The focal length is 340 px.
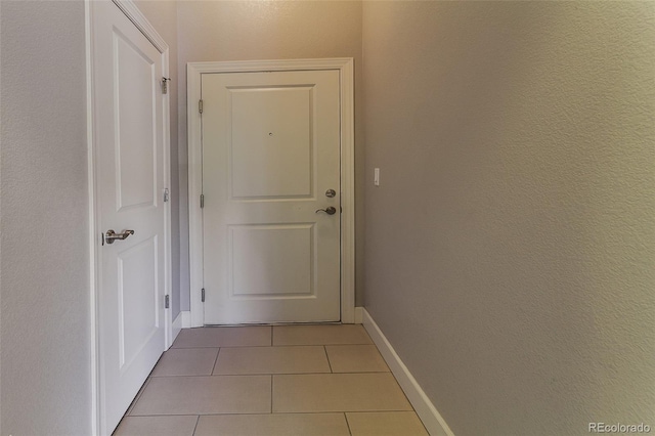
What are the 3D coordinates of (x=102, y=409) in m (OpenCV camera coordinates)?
(-0.92, 0.78, 1.37)

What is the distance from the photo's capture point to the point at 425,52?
1459 mm

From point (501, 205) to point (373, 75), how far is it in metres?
1.60

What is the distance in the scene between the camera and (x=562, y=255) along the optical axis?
0.76 m

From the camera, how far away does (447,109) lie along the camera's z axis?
1271 millimetres

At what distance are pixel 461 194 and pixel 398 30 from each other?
3.60 feet

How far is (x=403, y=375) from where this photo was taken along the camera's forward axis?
1727mm

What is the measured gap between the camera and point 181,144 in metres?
2.46

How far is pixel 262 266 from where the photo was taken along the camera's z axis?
254cm

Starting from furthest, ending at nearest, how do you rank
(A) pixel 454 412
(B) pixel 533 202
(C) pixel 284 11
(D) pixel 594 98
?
(C) pixel 284 11, (A) pixel 454 412, (B) pixel 533 202, (D) pixel 594 98

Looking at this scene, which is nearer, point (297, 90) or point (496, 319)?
point (496, 319)

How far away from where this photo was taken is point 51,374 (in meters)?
1.07

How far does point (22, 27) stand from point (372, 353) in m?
2.17

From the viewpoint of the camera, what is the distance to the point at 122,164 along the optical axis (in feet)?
5.17

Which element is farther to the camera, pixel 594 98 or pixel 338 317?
pixel 338 317

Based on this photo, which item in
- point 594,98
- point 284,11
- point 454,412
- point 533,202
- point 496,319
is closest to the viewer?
point 594,98

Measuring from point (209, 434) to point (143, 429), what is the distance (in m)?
0.30

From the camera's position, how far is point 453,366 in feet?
4.08

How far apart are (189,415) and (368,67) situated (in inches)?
91.5

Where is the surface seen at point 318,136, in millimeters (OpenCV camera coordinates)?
(-65, -604, 2490)

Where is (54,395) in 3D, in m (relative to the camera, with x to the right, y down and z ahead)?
(-0.88, 0.58, 1.09)

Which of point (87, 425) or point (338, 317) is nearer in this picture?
point (87, 425)

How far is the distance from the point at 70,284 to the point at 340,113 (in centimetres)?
194
